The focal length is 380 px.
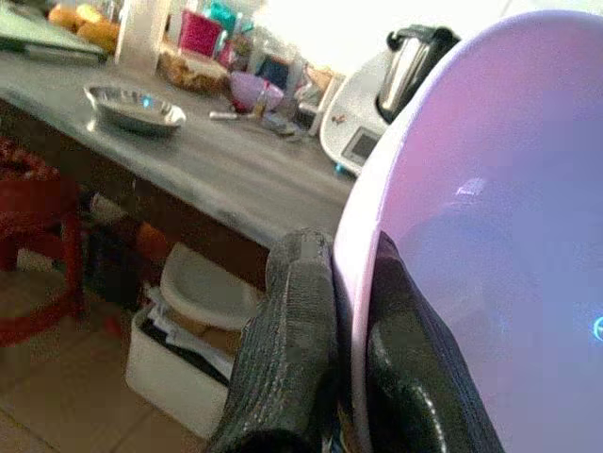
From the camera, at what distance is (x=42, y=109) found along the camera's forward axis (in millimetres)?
462

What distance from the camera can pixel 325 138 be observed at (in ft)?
2.532

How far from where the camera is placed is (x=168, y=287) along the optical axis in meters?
0.898

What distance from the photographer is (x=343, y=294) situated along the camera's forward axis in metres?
0.069

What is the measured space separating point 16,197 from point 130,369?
463 millimetres

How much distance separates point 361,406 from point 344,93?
80.4 cm

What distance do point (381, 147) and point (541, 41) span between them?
0.149ft

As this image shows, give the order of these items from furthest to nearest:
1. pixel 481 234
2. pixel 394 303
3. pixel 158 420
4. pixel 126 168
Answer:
pixel 158 420
pixel 126 168
pixel 481 234
pixel 394 303

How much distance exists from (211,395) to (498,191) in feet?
2.780

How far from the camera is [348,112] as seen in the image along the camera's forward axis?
78.9 cm

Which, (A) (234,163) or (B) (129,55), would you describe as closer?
(A) (234,163)

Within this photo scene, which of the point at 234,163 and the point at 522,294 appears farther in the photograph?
the point at 234,163

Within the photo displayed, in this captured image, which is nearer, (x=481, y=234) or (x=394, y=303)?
(x=394, y=303)

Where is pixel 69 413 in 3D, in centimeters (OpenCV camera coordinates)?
(-51.9, 42.8, 84.7)

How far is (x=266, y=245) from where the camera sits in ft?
1.366

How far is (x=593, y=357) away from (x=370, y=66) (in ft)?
2.541

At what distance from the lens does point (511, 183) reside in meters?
0.132

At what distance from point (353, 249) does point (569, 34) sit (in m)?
0.068

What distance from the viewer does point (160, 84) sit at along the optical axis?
80.0 centimetres

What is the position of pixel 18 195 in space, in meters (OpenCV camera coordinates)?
(-0.583, -0.054, 0.780)

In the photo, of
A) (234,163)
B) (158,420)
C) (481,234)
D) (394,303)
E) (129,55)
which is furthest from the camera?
(158,420)

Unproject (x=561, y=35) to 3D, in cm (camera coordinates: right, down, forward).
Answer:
(5.7, -4.1, 8.3)

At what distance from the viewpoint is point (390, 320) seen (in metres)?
0.061
